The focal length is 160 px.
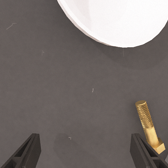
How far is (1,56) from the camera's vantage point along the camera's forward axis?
0.418 ft

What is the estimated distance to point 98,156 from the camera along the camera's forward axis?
16.6 cm

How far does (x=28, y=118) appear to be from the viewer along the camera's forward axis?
137 millimetres

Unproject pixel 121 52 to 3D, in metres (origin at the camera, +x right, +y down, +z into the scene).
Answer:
(0.041, -0.034, 0.174)

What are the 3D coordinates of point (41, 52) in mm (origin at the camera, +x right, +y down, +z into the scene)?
(-37, -28, 140)

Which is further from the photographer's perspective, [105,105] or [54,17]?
[105,105]

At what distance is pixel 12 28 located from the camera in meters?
0.130

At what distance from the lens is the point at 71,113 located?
0.501 feet

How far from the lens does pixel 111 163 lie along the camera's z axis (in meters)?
0.172

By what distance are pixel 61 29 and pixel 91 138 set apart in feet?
0.360

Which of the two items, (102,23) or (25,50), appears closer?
(25,50)

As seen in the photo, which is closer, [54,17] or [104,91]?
[54,17]

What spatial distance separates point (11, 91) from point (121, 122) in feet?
0.384

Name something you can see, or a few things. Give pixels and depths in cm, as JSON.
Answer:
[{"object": "bolt", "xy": [149, 127], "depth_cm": 17.3}]

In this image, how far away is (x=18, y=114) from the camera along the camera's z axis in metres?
0.134

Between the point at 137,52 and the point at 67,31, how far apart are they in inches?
3.33

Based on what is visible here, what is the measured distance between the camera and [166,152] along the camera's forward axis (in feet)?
0.673

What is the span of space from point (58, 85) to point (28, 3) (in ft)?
0.246
